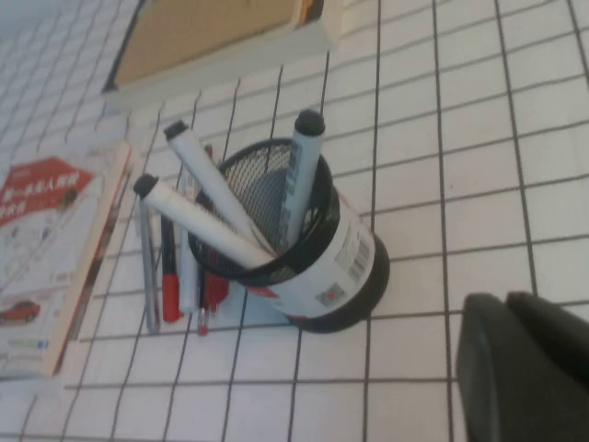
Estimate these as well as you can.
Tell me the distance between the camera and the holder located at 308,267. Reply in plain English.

The camera is separated from the holder located at 308,267 by 11.3 inches.

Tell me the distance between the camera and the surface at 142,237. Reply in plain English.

The camera is separated from the surface at 142,237 by 19.1 inches.

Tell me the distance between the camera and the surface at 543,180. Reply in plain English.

The camera is separated from the surface at 543,180 by 13.2 inches.

